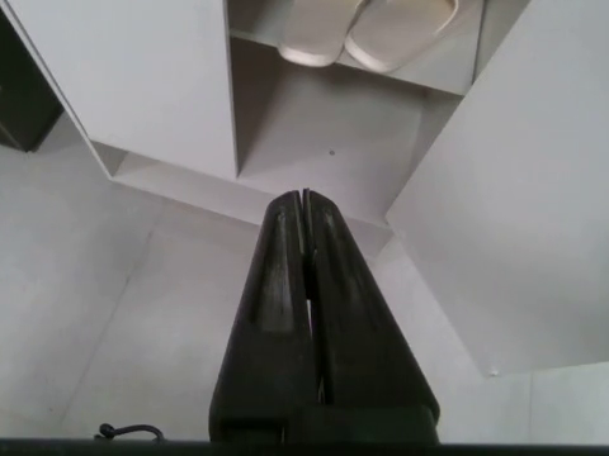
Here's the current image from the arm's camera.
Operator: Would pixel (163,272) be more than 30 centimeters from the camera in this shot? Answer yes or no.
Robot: yes
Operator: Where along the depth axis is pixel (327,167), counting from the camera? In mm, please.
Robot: 722 millimeters
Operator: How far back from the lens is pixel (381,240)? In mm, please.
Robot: 796 millimeters
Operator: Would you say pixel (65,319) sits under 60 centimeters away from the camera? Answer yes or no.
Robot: no
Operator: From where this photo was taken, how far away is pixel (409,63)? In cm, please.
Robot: 50.2 centimeters
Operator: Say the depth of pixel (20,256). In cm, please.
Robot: 76.1 centimeters
